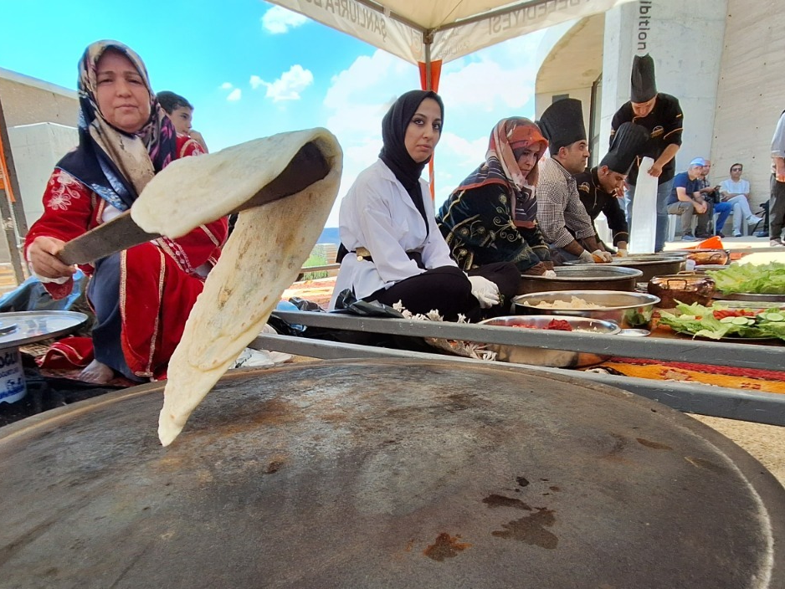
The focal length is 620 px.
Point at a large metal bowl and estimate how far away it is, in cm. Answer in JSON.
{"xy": [546, 352], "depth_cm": 182.8}
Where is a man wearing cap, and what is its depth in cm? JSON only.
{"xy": [659, 133], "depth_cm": 474.6}
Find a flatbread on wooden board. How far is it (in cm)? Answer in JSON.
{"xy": [242, 255], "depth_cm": 97.7}
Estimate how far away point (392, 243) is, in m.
2.45
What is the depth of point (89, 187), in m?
2.04
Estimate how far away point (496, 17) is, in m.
4.80
